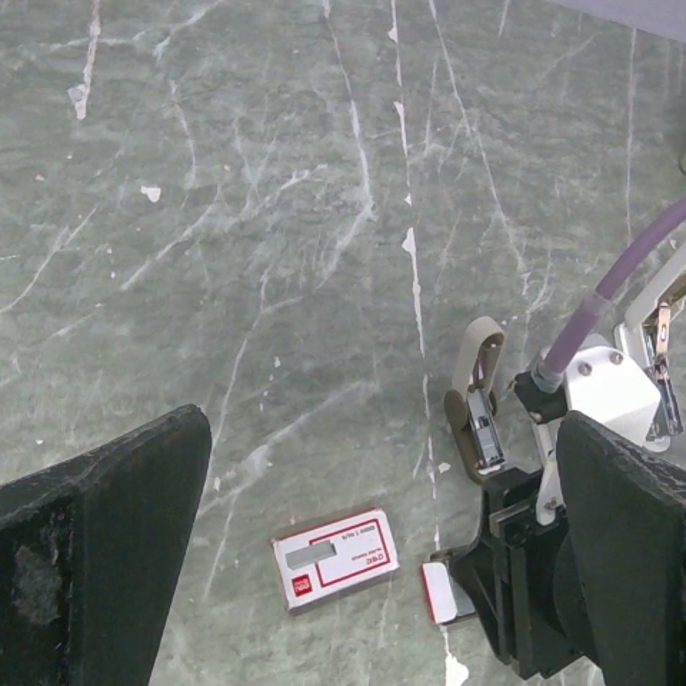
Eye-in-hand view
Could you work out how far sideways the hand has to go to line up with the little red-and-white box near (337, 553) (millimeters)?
33 left
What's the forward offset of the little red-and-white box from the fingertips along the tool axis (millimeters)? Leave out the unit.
50
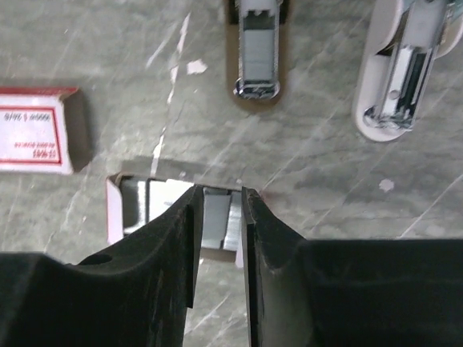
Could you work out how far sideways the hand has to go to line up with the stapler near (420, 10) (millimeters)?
76 right
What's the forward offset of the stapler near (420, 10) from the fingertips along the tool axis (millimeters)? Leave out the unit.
45
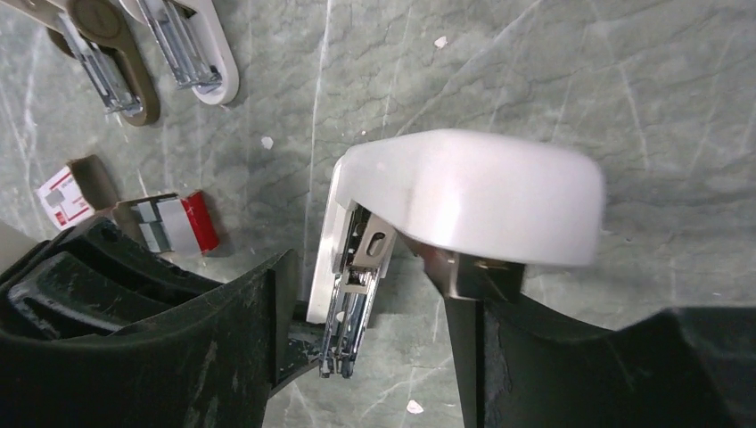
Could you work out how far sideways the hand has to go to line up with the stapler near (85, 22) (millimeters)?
144 left
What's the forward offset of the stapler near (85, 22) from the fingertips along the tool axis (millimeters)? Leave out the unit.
112
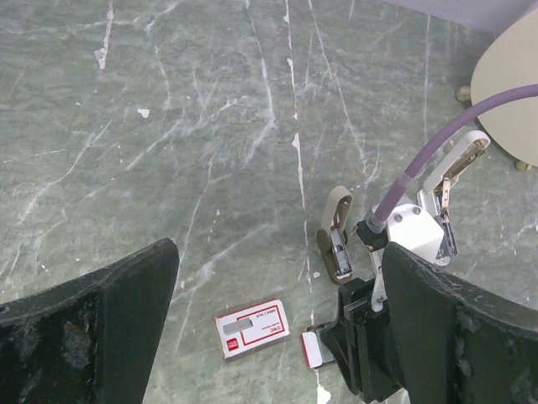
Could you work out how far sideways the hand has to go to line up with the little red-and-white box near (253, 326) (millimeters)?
33 left
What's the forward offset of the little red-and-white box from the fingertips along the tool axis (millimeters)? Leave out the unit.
49
